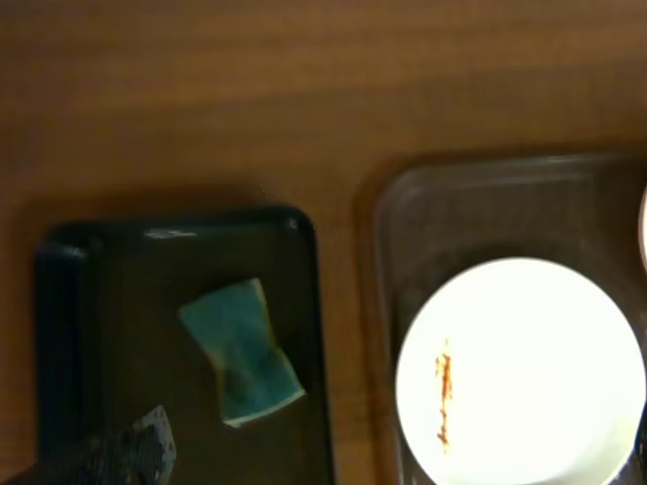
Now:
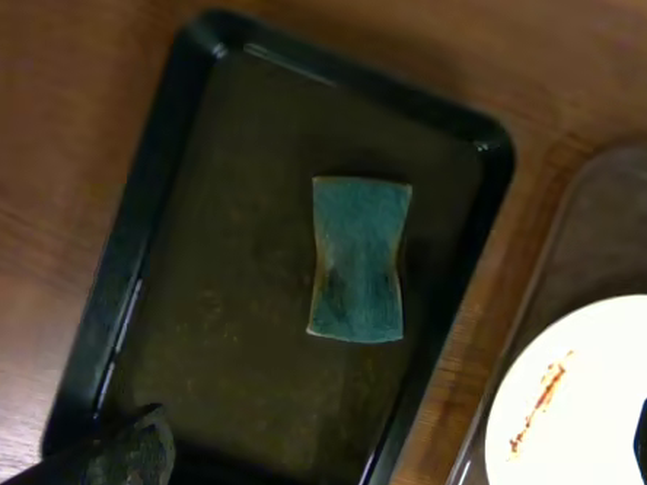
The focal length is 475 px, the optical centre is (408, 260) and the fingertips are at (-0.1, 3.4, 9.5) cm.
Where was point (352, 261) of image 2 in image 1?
[233, 355]
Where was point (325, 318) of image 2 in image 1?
[230, 407]
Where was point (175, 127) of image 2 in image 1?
[63, 320]
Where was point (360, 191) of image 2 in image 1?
[216, 302]
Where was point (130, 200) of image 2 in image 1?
[44, 389]
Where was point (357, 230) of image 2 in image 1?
[226, 331]
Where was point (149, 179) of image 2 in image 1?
[55, 367]
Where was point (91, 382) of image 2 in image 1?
out of view
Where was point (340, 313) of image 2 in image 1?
[240, 398]
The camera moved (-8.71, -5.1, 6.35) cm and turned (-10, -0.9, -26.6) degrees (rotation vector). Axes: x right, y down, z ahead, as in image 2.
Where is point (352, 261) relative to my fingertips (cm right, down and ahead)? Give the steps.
Match in image 1: (233, 355)
Lens distortion: small
Corrected for the turn = (233, 355) rotated by (10, 0.9, 26.6) degrees = (237, 188)
Shift in x = 237 − 352 = -115 px
Pixels from centre = 237 − 408 = -171 px
Depth = (focal length × move right − pixels from centre × move ahead) / shift = (475 × (-8.71) − (-171) × 6.35) / (-115) = (-4137.25 − (-1085.85)) / (-115) = -3051.4 / (-115) = 26.5 cm
Right of the camera = (x − centre x) × depth / focal length = (352 − 408) × 26.5 / 475 = -3.1 cm
Down from the camera = (y − centre y) × depth / focal length = (261 − 260) × 26.5 / 475 = 0.1 cm
From the fingertips = (right, down, depth) − fingertips = (-3.1, 0.1, 26.5) − (-0.1, 3.4, 9.5) = (-3.0, -3.3, 17.0) cm
Between the fingers? no
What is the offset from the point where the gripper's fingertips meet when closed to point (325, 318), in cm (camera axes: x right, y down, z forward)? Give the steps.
Match in image 1: (230, 407)
Lens distortion: small
Corrected for the turn = (230, 407) rotated by (10, 0.9, 26.6) degrees = (215, 233)
Shift in x = 215 − 325 = -110 px
Pixels from centre = 215 − 408 = -193 px
Depth = (focal length × move right − pixels from centre × move ahead) / shift = (475 × (-8.71) − (-193) × 6.35) / (-110) = (-4137.25 − (-1225.55)) / (-110) = -2911.7 / (-110) = 26.5 cm
Right of the camera = (x − centre x) × depth / focal length = (325 − 408) × 26.5 / 475 = -4.6 cm
Down from the camera = (y − centre y) × depth / focal length = (318 − 260) × 26.5 / 475 = 3.2 cm
From the fingertips = (right, down, depth) − fingertips = (-4.6, 3.2, 26.5) − (-0.1, 3.4, 9.5) = (-4.5, -0.2, 17.0) cm
Between the fingers? no
